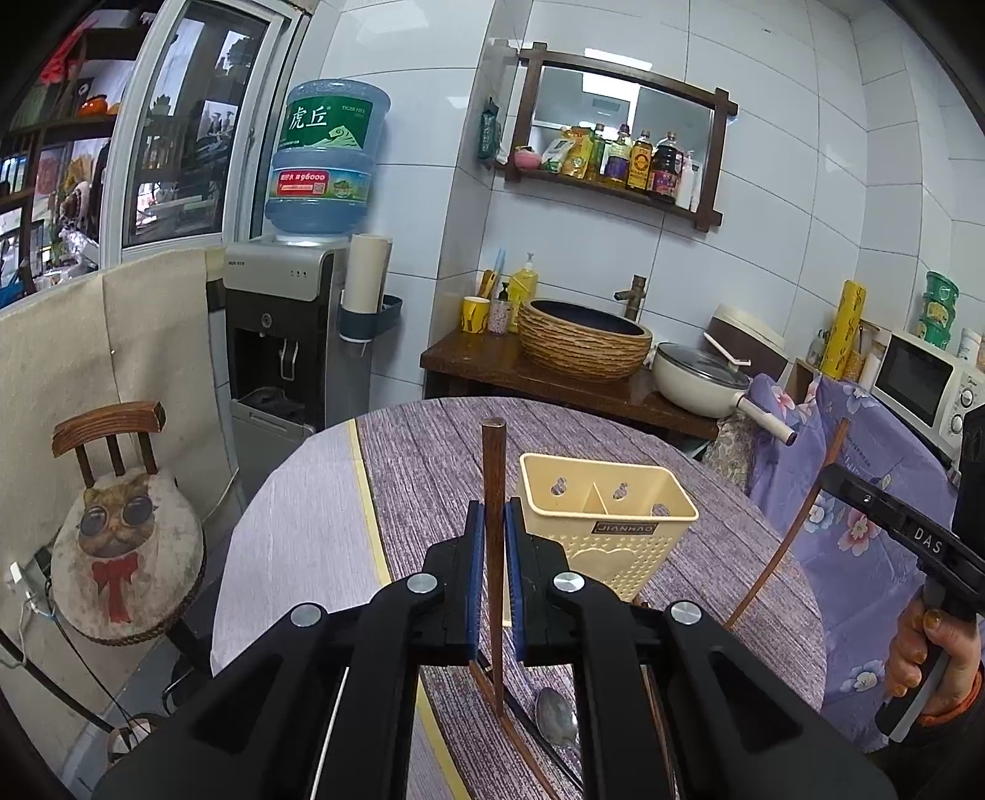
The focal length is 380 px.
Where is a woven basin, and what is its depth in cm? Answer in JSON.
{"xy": [576, 340], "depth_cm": 87.5}
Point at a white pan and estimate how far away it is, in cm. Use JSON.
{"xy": [706, 384], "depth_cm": 81.0}
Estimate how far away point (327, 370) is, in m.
0.802
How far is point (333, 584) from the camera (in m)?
0.313
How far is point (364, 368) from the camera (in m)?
1.003
